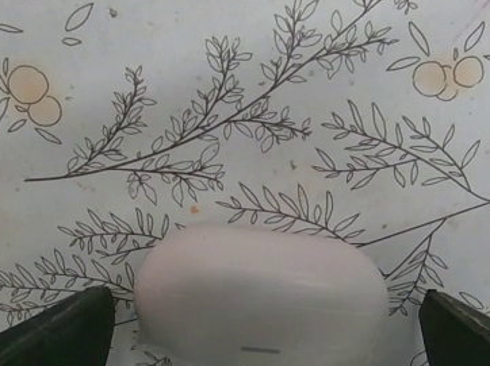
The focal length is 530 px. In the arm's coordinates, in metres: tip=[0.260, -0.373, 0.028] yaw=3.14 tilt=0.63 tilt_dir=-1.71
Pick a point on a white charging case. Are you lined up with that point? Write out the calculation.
White charging case: pixel (257, 301)
Going straight down, the gripper lands at: (267, 303)
Error right in the picture ≈ -0.003 m
Error up in the picture ≈ 0.007 m
Picture right, in the arm's axes = (cos(yaw), sin(yaw)) = (cos(3.14), sin(3.14)) = (-1.000, 0.002)
Picture up, in the arm's axes = (-sin(yaw), cos(yaw)) = (-0.002, -1.000)
Move = error right × picture right + error up × picture up = -0.003 × (-1.000, 0.002) + 0.007 × (-0.002, -1.000) = (0.003, -0.007) m
Goal = tip + move = (0.260, -0.373) + (0.003, -0.007) = (0.263, -0.380) m
Distance to move = √(0.003² + (-0.007)²) = 0.008 m
Lined up (within 0.02 m)? 0.008 < 0.02, so yes
